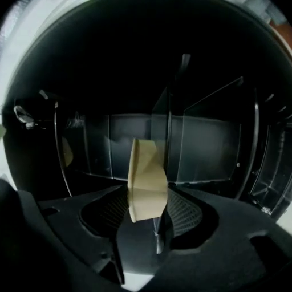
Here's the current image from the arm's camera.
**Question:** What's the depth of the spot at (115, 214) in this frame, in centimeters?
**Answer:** 7.2

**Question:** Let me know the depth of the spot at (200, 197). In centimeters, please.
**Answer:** 5.8

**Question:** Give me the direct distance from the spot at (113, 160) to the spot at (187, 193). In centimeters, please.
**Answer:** 31.7

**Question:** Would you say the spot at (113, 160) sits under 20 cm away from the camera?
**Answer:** no

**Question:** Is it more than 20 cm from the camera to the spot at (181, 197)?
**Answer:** no

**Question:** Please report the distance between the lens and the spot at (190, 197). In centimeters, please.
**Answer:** 6.3

